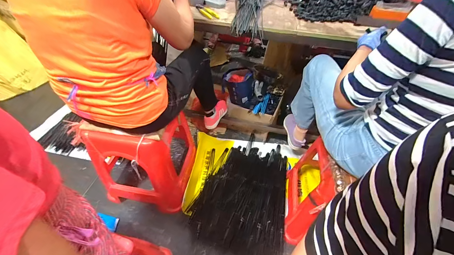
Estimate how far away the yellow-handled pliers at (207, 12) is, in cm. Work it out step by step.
Opposite edges: (196, 5), (219, 19)
True size across the view ≈ 12.1 cm
Size in the image = √((219 - 196)² + (19 - 5)²) = 27 px
Focal length ≈ 200 px
Depth = focal length × true size / size in the image = 200 × 12.1 / 27 = 89.6 cm
